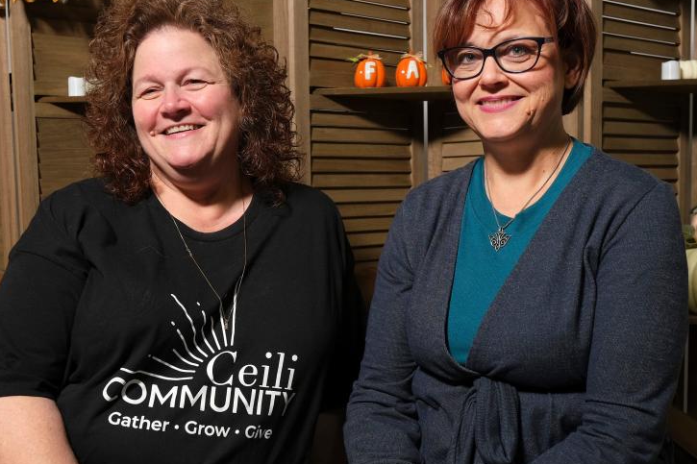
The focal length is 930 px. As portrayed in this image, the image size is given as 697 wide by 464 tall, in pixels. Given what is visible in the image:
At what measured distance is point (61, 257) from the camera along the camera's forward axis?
147cm

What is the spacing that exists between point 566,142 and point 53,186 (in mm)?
1839

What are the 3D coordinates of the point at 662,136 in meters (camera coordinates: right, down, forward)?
(0.92, -0.28, 2.76)

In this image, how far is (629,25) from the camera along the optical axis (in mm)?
2593

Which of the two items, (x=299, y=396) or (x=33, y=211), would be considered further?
(x=33, y=211)

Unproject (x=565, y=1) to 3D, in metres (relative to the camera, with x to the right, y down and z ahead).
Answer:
(0.32, -0.34, 1.41)

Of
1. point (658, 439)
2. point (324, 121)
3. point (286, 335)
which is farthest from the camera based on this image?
point (324, 121)

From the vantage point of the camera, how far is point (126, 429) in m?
1.41

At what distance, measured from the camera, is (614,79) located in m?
2.57

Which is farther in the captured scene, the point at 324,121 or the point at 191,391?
the point at 324,121

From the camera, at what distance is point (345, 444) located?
4.90 ft

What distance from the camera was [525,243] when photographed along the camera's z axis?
138 cm

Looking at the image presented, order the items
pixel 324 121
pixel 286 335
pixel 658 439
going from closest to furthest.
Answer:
1. pixel 658 439
2. pixel 286 335
3. pixel 324 121

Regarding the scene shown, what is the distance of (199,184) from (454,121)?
53.6 inches

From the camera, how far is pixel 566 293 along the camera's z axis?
4.28 feet

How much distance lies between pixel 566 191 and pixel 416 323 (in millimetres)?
300

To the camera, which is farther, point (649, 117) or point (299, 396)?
point (649, 117)

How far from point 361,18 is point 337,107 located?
261 millimetres

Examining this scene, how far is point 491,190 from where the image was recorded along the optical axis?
4.85 feet

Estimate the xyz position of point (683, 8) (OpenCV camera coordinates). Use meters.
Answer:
(0.97, -0.65, 2.76)

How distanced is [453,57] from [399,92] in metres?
1.11

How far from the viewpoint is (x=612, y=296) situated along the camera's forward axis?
4.18 feet

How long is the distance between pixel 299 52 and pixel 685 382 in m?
1.54
